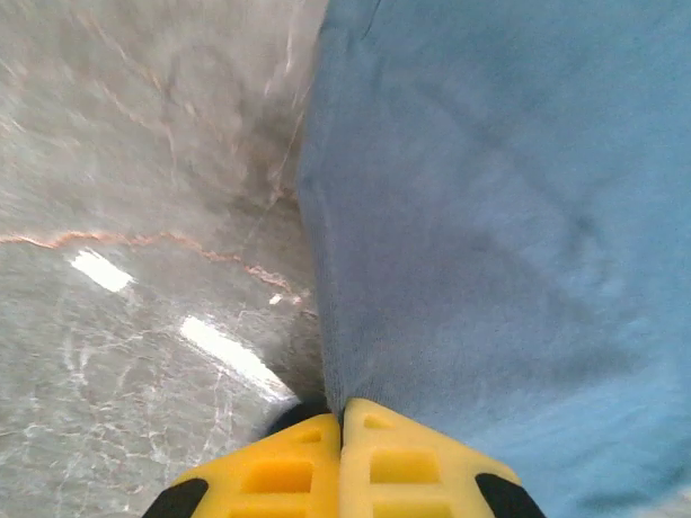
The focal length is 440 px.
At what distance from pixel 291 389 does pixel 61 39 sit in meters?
0.12

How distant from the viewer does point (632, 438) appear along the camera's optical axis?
0.591ft

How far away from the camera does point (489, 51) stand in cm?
13.3

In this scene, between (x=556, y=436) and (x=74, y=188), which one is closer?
(x=74, y=188)

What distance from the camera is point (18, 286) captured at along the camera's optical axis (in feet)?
0.43

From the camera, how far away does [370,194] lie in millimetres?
139

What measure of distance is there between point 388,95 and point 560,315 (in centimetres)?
9.9

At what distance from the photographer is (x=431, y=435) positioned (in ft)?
0.25

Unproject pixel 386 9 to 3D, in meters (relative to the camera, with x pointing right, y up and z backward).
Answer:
(0.011, 0.070, -0.125)

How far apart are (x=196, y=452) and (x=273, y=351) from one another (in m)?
0.05

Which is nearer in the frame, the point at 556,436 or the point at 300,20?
the point at 300,20

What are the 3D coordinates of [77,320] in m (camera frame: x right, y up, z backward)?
(-0.085, -0.019, -0.137)

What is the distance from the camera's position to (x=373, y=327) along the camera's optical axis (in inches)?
5.94

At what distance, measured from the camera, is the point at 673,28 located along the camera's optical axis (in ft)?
0.45

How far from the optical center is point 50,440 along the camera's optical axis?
0.482 ft

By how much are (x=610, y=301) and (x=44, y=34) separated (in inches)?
7.77

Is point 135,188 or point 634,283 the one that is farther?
point 634,283

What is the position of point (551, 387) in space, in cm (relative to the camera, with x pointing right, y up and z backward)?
(7.5, -4.7, -16.2)

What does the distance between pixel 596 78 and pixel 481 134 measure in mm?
41

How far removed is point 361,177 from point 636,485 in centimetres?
17.5

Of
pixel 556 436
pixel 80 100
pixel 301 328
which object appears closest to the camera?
pixel 80 100

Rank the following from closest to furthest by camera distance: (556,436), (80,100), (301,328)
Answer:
(80,100)
(301,328)
(556,436)

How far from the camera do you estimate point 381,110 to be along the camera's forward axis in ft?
0.44
